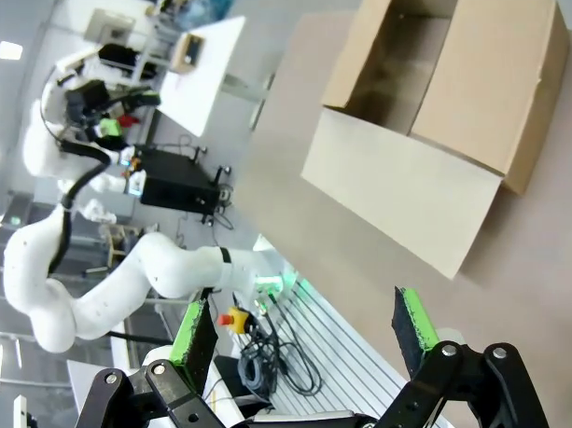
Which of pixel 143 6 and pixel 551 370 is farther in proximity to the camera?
pixel 143 6

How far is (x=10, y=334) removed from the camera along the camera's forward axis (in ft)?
8.198

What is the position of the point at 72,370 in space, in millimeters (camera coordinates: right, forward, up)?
(-769, 956, -555)

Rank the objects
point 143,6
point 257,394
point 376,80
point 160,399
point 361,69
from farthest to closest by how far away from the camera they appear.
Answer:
point 143,6 > point 257,394 > point 376,80 > point 361,69 > point 160,399

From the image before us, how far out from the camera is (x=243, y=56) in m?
2.910

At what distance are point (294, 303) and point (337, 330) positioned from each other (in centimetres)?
17.0

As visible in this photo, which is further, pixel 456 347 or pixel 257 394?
pixel 257 394

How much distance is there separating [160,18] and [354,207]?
4.690 m

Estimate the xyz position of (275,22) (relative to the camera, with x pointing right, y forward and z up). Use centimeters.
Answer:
(-8.9, 255.7, 161.3)

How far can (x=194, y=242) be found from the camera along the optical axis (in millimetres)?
3111

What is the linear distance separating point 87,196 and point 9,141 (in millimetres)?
2775

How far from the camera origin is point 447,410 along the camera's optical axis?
0.394 metres

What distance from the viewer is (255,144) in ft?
3.053

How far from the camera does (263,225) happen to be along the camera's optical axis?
838mm

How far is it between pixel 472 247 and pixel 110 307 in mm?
857

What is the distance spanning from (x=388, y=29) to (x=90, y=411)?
0.634 meters

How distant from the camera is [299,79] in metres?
0.819

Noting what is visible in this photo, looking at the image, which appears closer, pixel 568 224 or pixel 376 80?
pixel 568 224

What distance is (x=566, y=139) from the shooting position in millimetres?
326

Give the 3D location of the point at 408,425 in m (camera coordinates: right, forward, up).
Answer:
(0.029, 0.066, -0.050)

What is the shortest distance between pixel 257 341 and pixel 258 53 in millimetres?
2442

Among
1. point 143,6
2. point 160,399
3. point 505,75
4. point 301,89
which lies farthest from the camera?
point 143,6

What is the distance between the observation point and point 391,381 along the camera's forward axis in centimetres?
63.5
